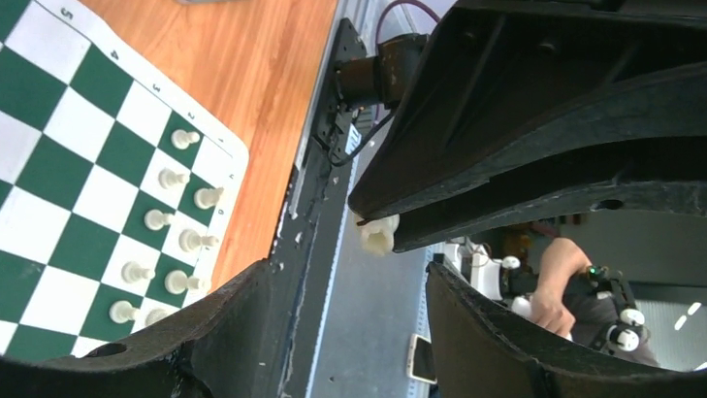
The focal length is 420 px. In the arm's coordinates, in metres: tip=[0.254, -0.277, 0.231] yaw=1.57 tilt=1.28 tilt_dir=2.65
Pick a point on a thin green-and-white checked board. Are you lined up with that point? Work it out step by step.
Thin green-and-white checked board: pixel (60, 113)
Spot straight below the gripper: (51, 263)
Offset right in the picture ≈ -0.005 m (as if seen from straight overhead; perspective puts the point's pixel right of the landing spot)
Offset up in the picture ≈ 0.097 m
Picture right, in the arm's axes = (cos(yaw), sin(yaw)) = (cos(1.57), sin(1.57)) = (0.001, 1.000)
Picture up, in the arm's axes = (-sin(yaw), cos(yaw)) = (-1.000, 0.001)
Move = offset right × picture right + offset up × picture up = -0.005 × (0.001, 1.000) + 0.097 × (-1.000, 0.001) = (-0.097, -0.005) m
Goal = tip + move = (0.254, -0.277) + (-0.097, -0.005) = (0.157, -0.282) m
Length of the move = √((-0.097)² + (-0.005)²) = 0.097 m
Lined up (within 0.02 m)? 0.097 ≥ 0.02, so no
